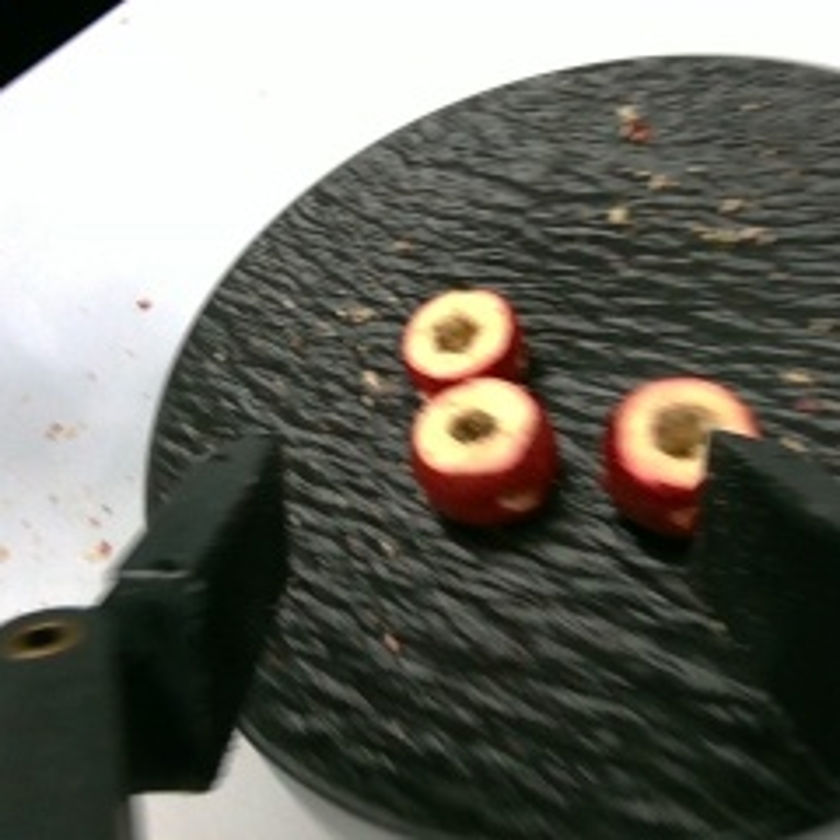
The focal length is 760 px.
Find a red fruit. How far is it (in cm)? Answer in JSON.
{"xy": [481, 428], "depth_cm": 16.2}
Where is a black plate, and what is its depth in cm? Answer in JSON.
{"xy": [502, 694], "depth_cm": 13.8}
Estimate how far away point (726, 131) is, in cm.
20.0
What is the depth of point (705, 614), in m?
0.138
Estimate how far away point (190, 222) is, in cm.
29.0
